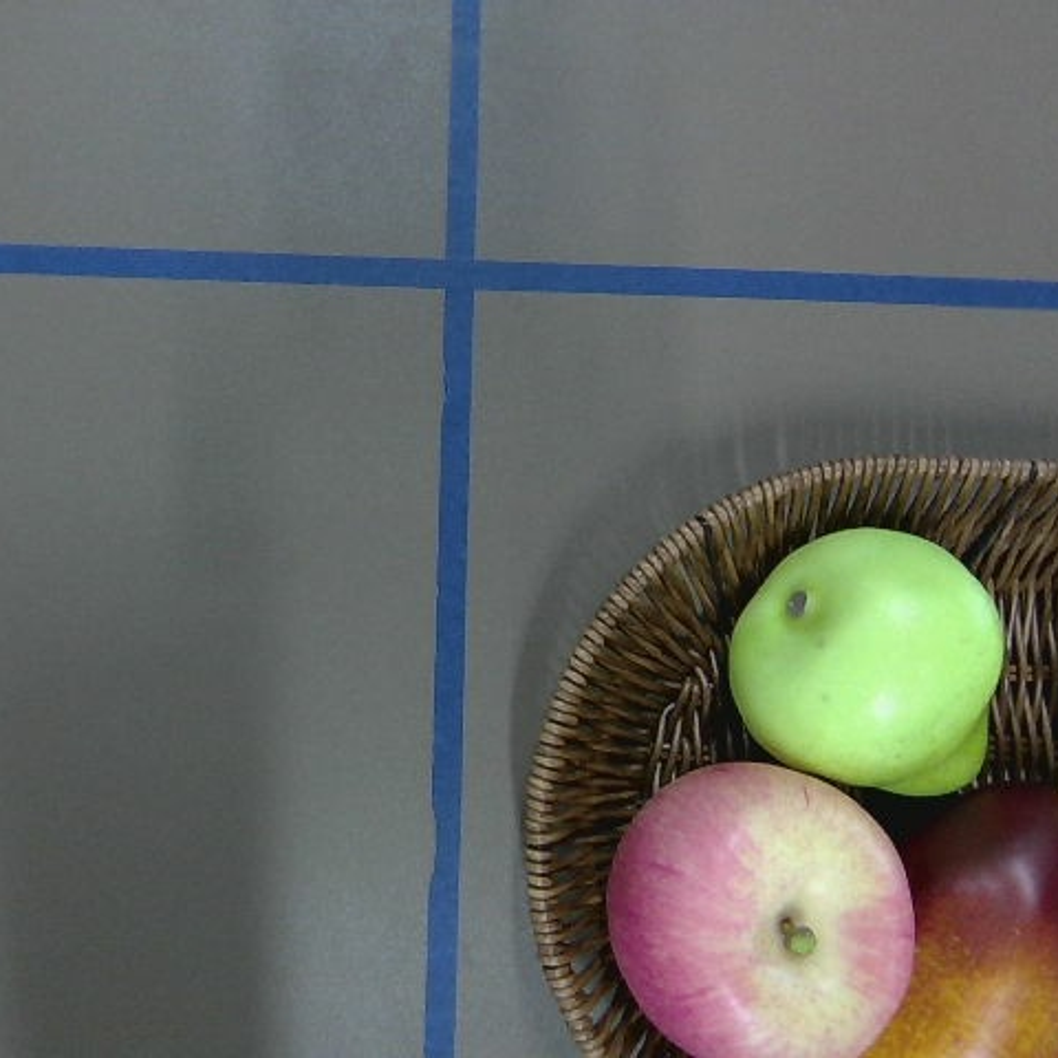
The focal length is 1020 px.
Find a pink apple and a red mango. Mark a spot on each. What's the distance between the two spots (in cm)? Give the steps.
Pink apple: pixel (763, 913), depth ≈ 26.9 cm
Red mango: pixel (1012, 929), depth ≈ 27.8 cm
Gap across the image ≈ 7.2 cm
Depth gap = 27.8 − 26.9 = 0.9 cm
Distance = √(gap across the image² + depth gap²) = √(7.2² + 0.9²) = 7.3 cm
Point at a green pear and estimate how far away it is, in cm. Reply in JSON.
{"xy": [869, 653], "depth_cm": 28.0}
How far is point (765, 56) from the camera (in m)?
0.356
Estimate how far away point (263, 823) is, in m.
0.338
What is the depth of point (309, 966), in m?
0.337
